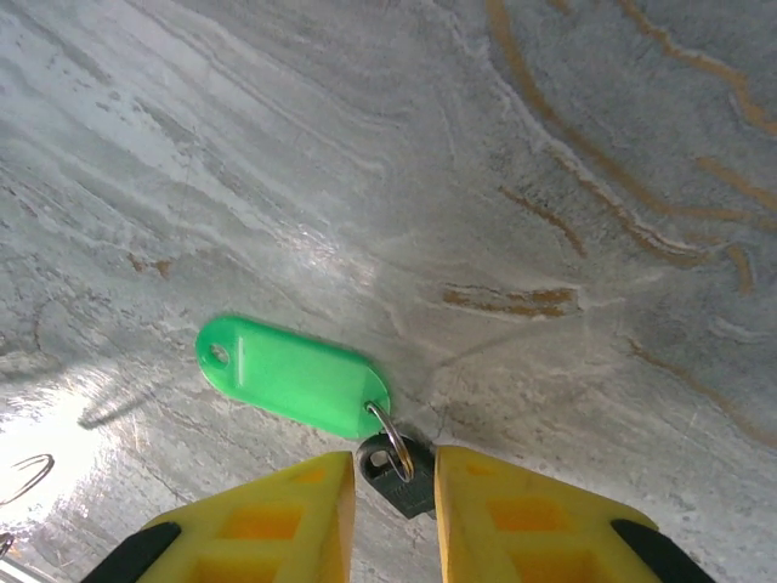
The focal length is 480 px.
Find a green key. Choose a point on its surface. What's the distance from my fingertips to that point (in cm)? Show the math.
Where the fingertips would meet: pixel (395, 471), depth: about 9.3 cm
Green key: pixel (317, 383), depth: about 10.6 cm
Forward = object depth - fingertip depth = 10.6 - 9.3 = 1.3 cm
Right of the fingertips: about -1.7 cm
Down from the fingertips: about -1.5 cm
Total distance = sqrt(forward^2 + right^2 + down^2) = sqrt(1.3^2 + (-1.7)^2 + (-1.5)^2) = 2.6 cm
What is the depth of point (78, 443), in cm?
14.8
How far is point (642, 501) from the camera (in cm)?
9.5
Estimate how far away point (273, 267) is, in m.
0.099
